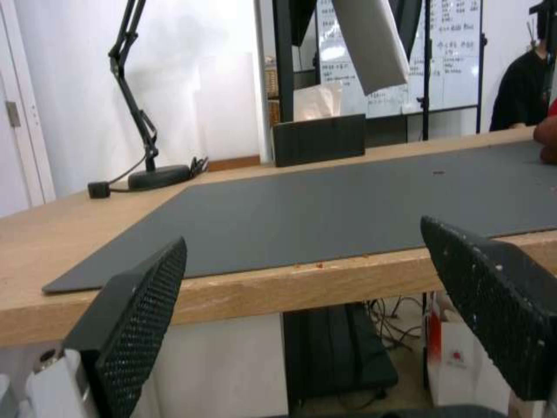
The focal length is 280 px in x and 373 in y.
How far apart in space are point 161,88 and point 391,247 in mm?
770

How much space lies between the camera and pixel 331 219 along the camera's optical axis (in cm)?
30.7

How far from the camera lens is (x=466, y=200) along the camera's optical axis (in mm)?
305

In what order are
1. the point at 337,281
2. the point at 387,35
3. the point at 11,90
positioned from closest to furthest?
the point at 337,281 → the point at 11,90 → the point at 387,35

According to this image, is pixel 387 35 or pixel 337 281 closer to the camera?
pixel 337 281

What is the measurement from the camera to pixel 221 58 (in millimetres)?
781

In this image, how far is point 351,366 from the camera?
1161 mm

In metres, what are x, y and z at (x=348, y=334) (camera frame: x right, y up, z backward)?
(0.310, -0.421, -1.289)

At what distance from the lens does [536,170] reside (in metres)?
0.38

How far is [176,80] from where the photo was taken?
2.624 ft

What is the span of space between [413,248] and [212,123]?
27.58 inches

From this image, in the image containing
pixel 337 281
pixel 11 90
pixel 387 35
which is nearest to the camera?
pixel 337 281

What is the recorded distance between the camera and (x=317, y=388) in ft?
3.63

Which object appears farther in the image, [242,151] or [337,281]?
[242,151]

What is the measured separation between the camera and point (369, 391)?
3.641ft

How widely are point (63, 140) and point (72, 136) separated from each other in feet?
0.09

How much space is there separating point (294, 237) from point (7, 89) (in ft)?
2.57

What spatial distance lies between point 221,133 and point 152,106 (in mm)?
206

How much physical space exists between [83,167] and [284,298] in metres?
0.87

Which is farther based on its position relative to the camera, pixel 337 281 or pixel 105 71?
pixel 105 71

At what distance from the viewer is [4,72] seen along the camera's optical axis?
647 mm

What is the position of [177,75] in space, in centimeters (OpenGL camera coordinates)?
(-29.2, 28.9, -79.6)

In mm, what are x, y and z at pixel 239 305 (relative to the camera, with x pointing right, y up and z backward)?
(-32, -56, -228)
